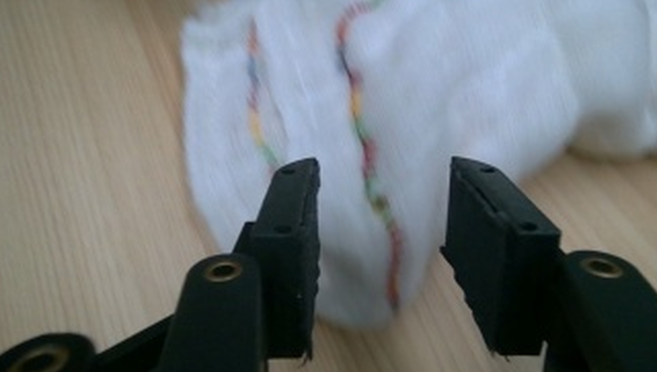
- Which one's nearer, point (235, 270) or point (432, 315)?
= point (235, 270)
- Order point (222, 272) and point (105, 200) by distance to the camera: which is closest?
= point (222, 272)
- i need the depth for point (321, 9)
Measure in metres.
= 0.165
